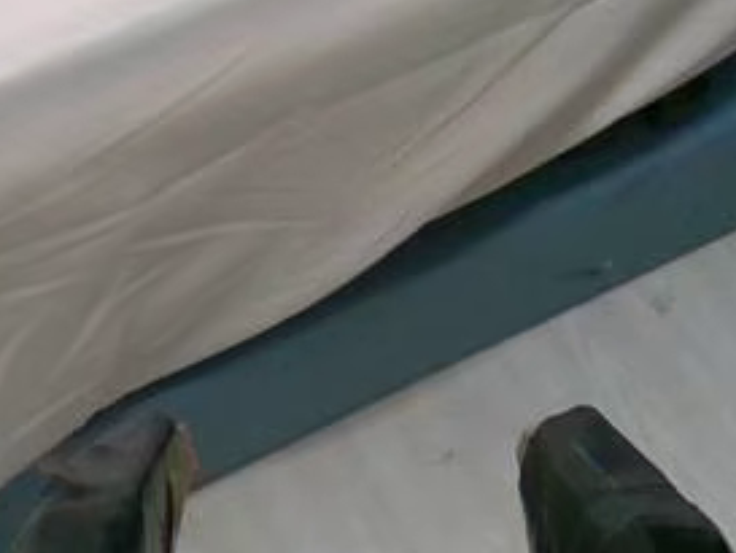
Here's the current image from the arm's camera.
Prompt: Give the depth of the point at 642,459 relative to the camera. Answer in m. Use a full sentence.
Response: The camera sees the point at 642,459 at a depth of 0.093 m.

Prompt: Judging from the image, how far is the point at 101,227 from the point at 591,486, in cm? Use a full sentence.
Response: From the point at 101,227 to the point at 591,486 it is 36.0 cm.

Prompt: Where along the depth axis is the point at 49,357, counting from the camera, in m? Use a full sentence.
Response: In this image, the depth of the point at 49,357 is roughly 0.465 m.

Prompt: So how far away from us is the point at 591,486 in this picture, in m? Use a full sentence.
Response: The range from the camera to the point at 591,486 is 0.089 m.

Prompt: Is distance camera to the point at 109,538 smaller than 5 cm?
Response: nope

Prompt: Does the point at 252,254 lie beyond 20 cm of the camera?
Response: yep

